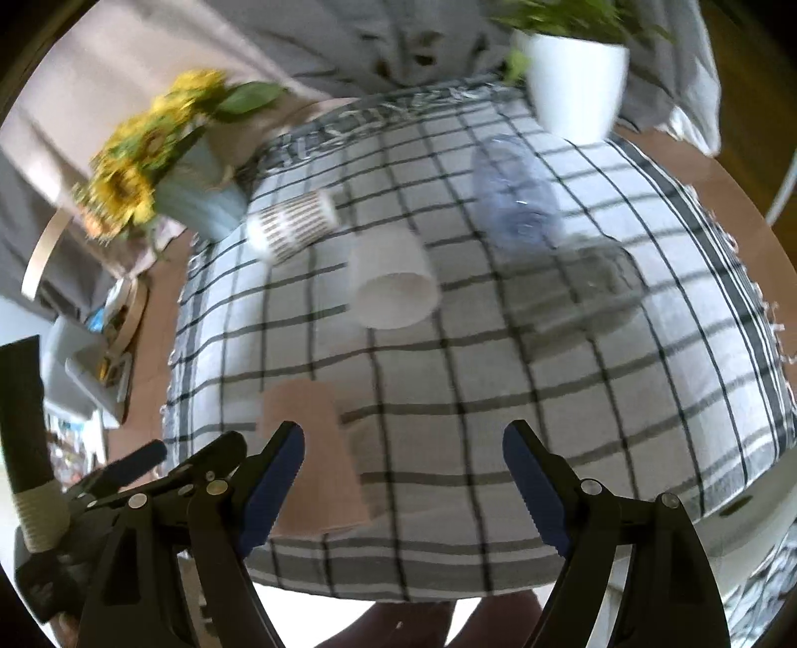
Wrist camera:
Depth reading at the white cup seen at (394, 284)? Measured from the camera, the white cup seen at (394, 284) is 21.0 cm away.
Do you know how wide the white cup seen at (394, 284) is? The physical width of the white cup seen at (394, 284) comes out to 6.0 cm.
Estimate how far from the lens the cloth seen at (402, 397) is. The camera's distance to the cloth seen at (402, 397) comes out to 23.0 cm.
